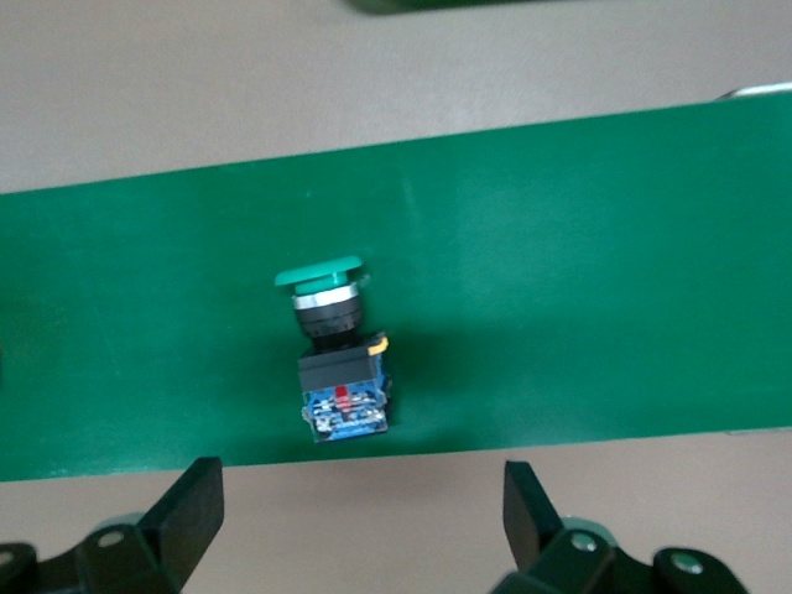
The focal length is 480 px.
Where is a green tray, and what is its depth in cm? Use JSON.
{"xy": [576, 281], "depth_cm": 21.6}
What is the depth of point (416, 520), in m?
0.311
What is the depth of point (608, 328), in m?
0.217
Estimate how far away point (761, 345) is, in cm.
21.2
